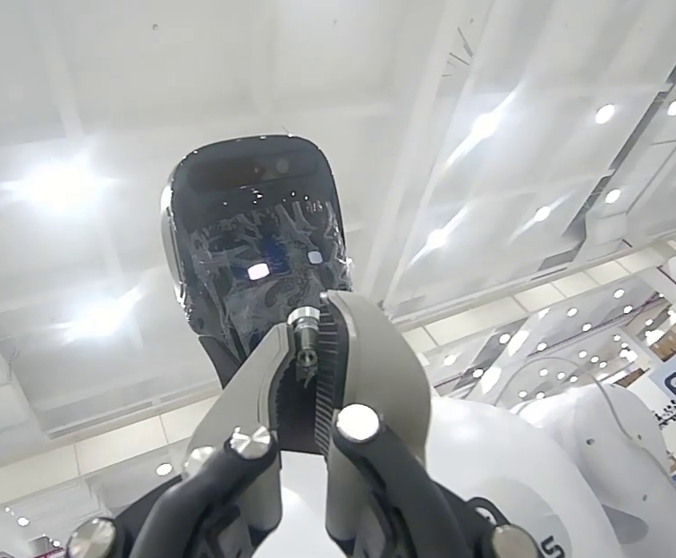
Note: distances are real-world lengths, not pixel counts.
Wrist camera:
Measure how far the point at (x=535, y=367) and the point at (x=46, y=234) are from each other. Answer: ~642.3 centimeters
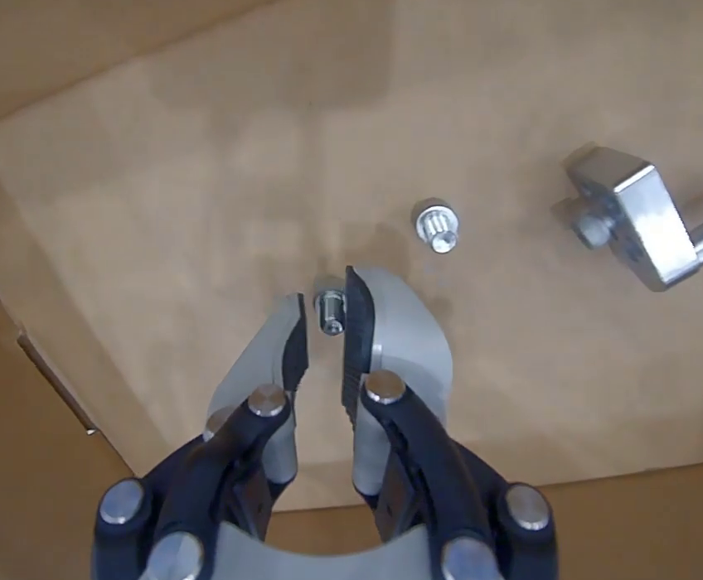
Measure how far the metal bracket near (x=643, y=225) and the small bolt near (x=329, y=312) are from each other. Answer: ~8.5 centimeters
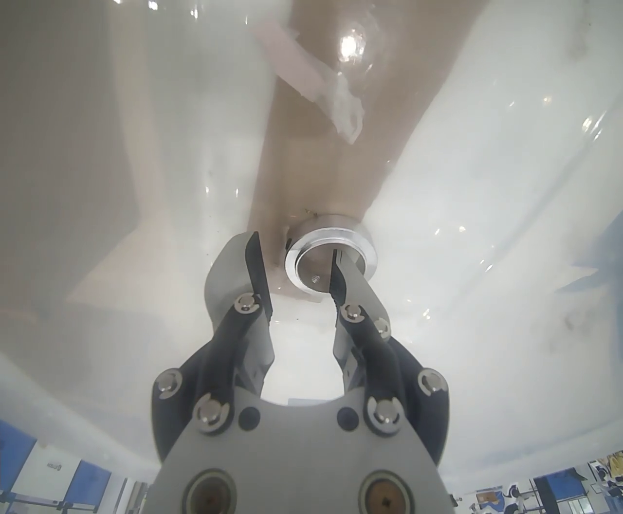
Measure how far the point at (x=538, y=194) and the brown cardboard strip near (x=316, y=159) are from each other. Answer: ~11.8 centimeters
